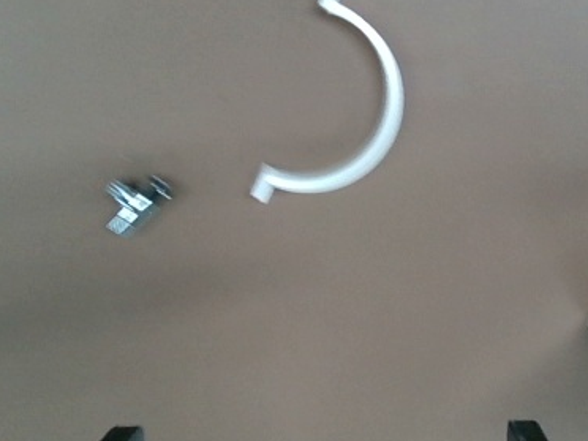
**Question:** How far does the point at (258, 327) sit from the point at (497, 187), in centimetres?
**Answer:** 26 centimetres

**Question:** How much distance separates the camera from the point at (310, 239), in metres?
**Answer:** 0.57 metres

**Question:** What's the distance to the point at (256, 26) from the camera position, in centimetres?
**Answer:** 51 centimetres

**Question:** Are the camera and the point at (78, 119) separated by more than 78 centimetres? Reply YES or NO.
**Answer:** NO

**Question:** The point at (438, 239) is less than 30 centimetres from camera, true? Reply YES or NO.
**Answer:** NO

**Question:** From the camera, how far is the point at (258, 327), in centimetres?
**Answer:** 60 centimetres

